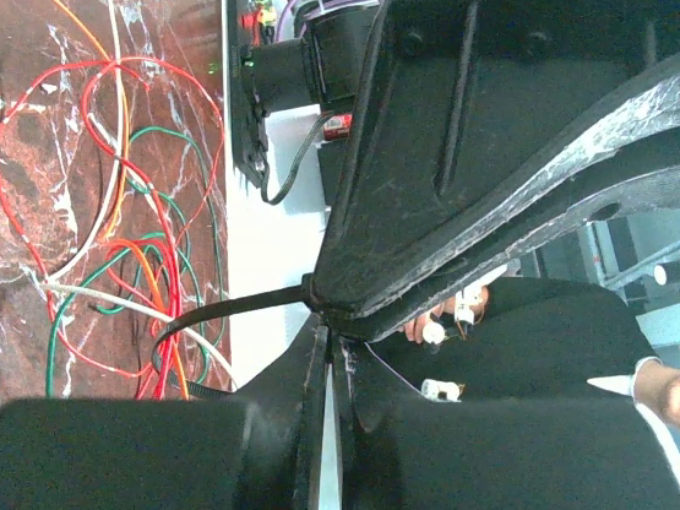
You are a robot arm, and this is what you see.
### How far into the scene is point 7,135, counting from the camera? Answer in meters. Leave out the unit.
0.172

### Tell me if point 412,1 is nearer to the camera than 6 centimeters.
nope

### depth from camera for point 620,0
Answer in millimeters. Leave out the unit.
103

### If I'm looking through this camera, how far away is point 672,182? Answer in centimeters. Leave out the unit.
12.2

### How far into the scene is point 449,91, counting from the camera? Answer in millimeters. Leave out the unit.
119

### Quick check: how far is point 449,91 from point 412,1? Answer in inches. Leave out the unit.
0.9

